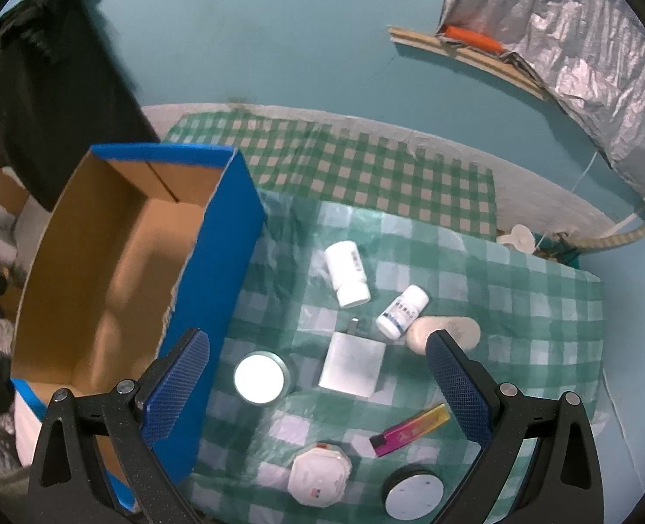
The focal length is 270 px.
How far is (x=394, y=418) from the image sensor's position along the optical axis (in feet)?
0.709

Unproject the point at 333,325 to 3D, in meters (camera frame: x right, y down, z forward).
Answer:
(0.011, 0.061, 0.249)

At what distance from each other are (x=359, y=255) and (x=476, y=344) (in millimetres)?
149

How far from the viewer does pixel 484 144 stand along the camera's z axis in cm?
63.5

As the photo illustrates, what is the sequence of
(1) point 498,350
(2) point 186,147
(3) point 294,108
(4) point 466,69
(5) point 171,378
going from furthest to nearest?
(3) point 294,108
(4) point 466,69
(1) point 498,350
(2) point 186,147
(5) point 171,378

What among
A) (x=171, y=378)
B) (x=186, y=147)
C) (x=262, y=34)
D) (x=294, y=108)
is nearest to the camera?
(x=171, y=378)

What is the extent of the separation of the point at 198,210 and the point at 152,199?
8.4 cm

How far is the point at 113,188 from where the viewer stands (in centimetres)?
26.7

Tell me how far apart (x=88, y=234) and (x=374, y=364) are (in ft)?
1.192

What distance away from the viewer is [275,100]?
727mm

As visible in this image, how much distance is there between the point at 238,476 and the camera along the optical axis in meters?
0.193

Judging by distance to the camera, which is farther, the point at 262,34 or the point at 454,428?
the point at 262,34

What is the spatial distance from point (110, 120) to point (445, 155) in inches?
49.20

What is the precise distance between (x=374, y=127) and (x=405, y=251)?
602 mm

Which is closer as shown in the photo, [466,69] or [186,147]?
[186,147]

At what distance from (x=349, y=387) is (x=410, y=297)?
3.78 inches

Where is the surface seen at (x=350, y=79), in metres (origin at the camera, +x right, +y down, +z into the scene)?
(0.077, -0.488, 0.594)

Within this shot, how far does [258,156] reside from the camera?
2.464 ft

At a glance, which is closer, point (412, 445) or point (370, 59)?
point (412, 445)

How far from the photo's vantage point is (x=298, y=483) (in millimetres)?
177

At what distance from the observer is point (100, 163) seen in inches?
9.02

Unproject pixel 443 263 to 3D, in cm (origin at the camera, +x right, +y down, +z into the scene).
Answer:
(13.1, 0.2, 26.7)

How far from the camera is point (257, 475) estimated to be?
195 mm
